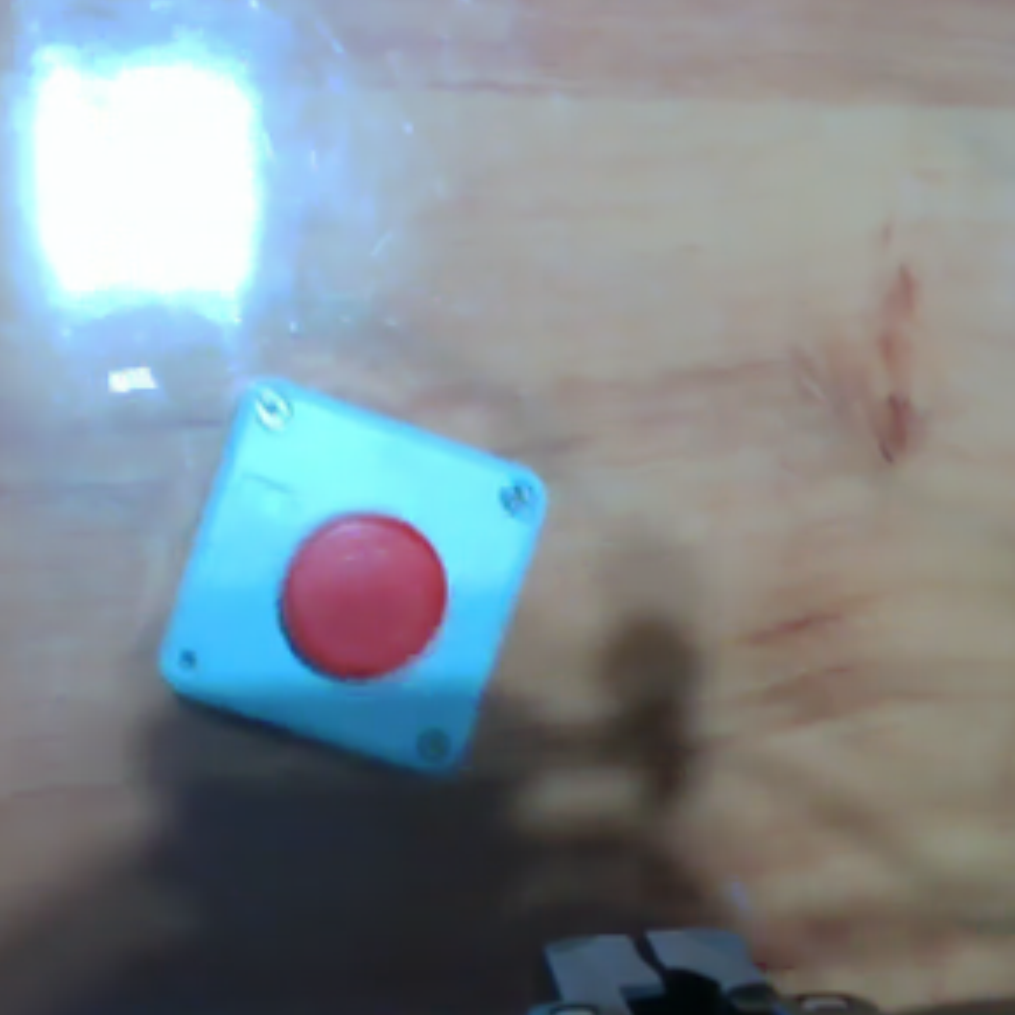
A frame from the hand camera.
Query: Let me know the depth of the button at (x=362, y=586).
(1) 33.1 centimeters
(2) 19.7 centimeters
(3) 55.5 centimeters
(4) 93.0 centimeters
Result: 1
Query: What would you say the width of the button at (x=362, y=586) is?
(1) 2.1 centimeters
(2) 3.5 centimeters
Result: 2
